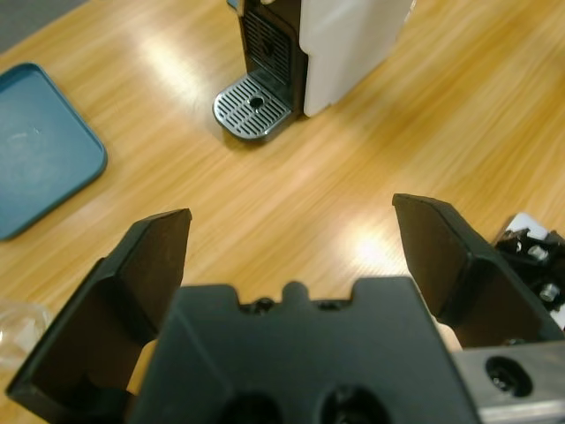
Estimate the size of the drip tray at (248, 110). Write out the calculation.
Actual size ≈ 8.5 cm
Edges: (224, 91), (275, 132)
Size in the image = √((275 - 224)² + (132 - 91)²) = 65 px
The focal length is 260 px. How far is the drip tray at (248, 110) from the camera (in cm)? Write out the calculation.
Distance = focal length × actual size / size in the image = 260 × 8.5 / 65 = 34.0 cm
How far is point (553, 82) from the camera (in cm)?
39.0
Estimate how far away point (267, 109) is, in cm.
32.7
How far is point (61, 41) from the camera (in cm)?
38.5
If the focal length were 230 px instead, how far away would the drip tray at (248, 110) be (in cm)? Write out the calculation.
Distance = focal length × actual size / size in the image = 230 × 8.5 / 65 = 30.1 cm
